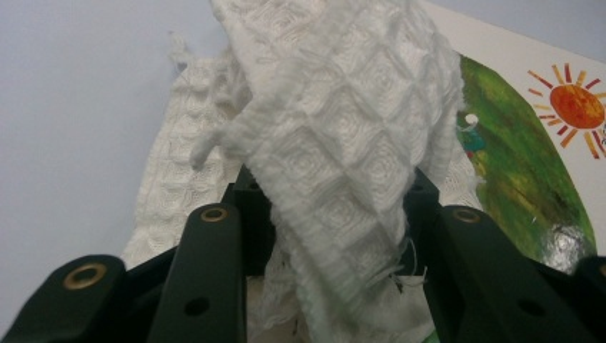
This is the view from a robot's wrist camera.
Say which is more distant from the camera: the white cloth near (336, 165) or pixel (149, 139). Answer in a sentence. -> Between pixel (149, 139) and the white cloth near (336, 165), the one that lies farther from the camera is pixel (149, 139).
The book near (529, 143) is how far from the camera? A rough figure will do. Answer in a sentence. -> The book near (529, 143) is at a depth of 129 millimetres.
What's the range from the camera to pixel (127, 192)? A rough figure will do. Answer in a sentence. -> Looking through the camera, pixel (127, 192) is about 132 millimetres away.
How far is pixel (299, 225) from where the picture was taken? A rough figure will do. Answer in a sentence. -> Pixel (299, 225) sits 69 millimetres from the camera.
